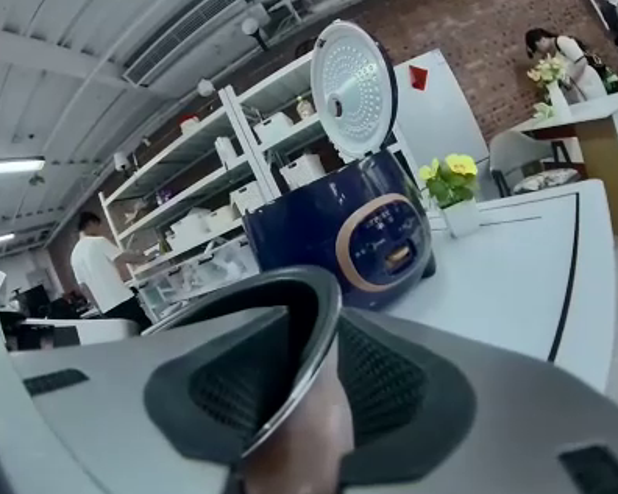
The estimated depth of pixel (x=167, y=117) from the camera is 2.22 meters.
Taking depth into account, pixel (x=167, y=117) and pixel (x=504, y=41) are 3.75 meters apart.
Pixel (x=320, y=66) lies at roughly 0.41 meters from the camera.
Between pixel (x=270, y=91) and pixel (x=255, y=72), the distance is 0.72 meters.
Seen from the camera, pixel (x=504, y=41) lies at a depth of 1.29 meters.
From the viewpoint of this photo, pixel (x=213, y=197) is 2.40 meters away.
The distance between the lens and pixel (x=169, y=111) is 2.12 meters.
Measured from the camera, the farther of pixel (x=255, y=72) and pixel (x=270, y=91) is pixel (x=255, y=72).
